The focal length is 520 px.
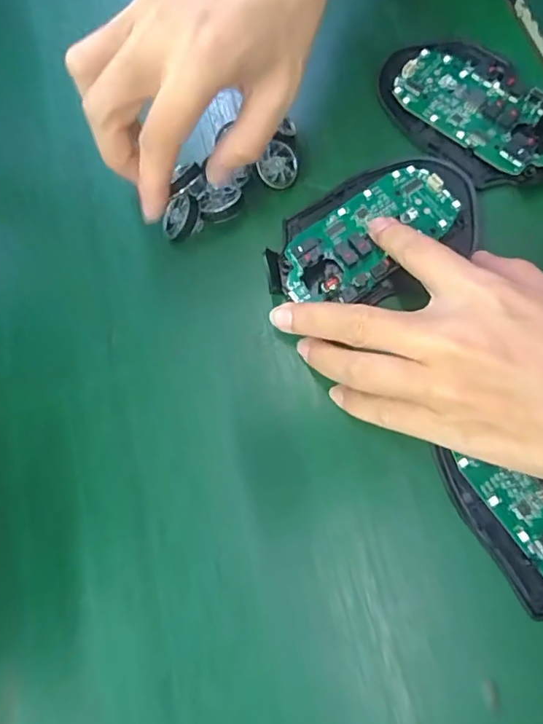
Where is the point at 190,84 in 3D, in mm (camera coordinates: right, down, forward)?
(-33, -113, 199)

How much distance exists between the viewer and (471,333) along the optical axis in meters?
0.190

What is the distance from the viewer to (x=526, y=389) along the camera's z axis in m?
0.181

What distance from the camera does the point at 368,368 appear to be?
0.681ft

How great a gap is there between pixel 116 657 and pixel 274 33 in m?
0.286

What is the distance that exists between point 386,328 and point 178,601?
6.55 inches

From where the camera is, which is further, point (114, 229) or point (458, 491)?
point (114, 229)

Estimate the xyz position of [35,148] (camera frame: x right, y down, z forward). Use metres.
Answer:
(-0.151, -0.137, 0.319)

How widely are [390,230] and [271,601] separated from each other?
7.55 inches

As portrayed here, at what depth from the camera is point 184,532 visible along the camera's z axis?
27.4 cm

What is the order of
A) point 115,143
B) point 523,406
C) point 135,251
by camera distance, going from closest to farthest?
point 523,406, point 115,143, point 135,251

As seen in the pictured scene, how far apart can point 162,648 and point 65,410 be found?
12.2 centimetres

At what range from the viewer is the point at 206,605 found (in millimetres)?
264

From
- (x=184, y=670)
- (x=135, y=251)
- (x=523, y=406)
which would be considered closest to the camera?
(x=523, y=406)

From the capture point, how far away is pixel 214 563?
271 millimetres

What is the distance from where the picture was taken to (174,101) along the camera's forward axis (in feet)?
0.660

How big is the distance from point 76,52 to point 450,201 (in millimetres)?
190

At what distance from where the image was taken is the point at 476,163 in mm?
266

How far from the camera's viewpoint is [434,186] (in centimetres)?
26.1

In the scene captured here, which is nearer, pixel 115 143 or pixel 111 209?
pixel 115 143

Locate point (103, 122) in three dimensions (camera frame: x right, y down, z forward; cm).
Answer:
(-7.3, -10.3, 21.3)

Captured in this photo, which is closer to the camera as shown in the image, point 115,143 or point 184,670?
point 115,143

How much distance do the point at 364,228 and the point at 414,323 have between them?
79mm
